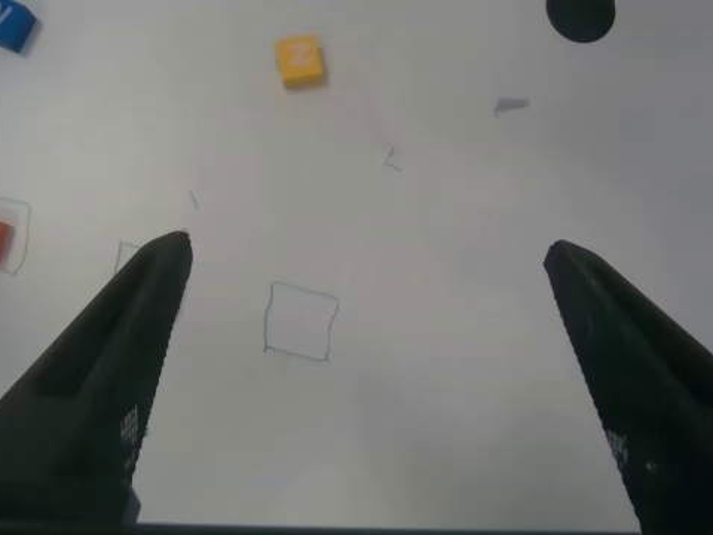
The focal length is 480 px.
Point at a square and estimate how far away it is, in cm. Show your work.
Pixel: (302, 309)
Edges: (293, 355), (305, 289)
Size in pixels = √((305 − 293)² + (355 − 289)²) = 67 px
Real size ≈ 4.8 cm
Distance from the camera = focal length × real size ÷ size in pixels = 480 × 4.8 ÷ 67 = 34.4 cm
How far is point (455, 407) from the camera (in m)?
0.356
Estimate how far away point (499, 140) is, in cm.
37.2
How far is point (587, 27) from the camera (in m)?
0.385
